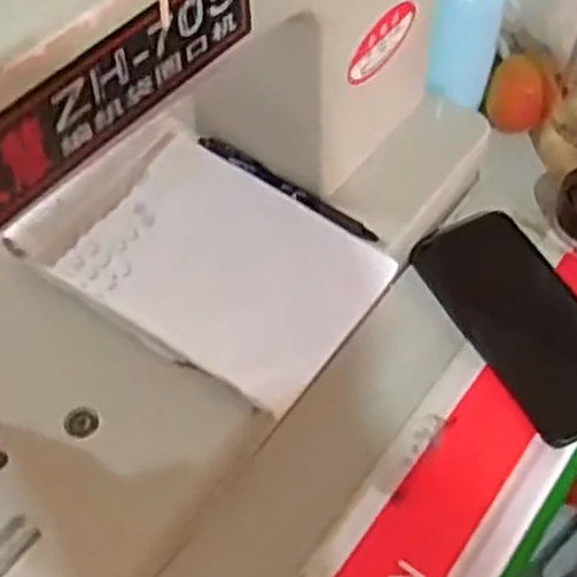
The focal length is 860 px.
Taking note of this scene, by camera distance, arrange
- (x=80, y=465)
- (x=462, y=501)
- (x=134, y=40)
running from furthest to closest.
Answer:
(x=462, y=501) → (x=80, y=465) → (x=134, y=40)

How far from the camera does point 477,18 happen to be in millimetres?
595

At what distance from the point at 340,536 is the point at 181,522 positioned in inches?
3.66

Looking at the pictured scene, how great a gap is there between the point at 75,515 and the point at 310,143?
245 millimetres

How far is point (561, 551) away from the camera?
1.139 m

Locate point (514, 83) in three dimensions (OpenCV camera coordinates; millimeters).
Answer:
(168, -152, 640)

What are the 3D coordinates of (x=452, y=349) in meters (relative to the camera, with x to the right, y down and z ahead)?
(0.106, 0.040, 0.551)

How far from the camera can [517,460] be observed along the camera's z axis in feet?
1.648

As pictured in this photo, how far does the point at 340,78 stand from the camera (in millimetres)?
485

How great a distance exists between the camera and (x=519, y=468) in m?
0.499

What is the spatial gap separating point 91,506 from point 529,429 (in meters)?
0.257

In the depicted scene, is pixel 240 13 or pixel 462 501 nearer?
pixel 240 13

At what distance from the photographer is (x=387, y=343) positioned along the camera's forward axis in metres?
0.547

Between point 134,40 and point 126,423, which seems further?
point 126,423

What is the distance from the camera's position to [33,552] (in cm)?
42.0

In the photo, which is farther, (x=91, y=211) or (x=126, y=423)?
(x=91, y=211)

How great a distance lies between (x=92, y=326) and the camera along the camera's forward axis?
49.0 cm

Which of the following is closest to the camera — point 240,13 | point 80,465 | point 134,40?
point 134,40

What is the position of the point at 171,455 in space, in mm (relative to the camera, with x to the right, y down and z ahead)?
(-60, 87, 446)

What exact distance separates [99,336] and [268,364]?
0.097m

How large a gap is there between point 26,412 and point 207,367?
0.320ft

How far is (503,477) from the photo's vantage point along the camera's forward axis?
0.499 metres

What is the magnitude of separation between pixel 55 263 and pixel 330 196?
0.170m
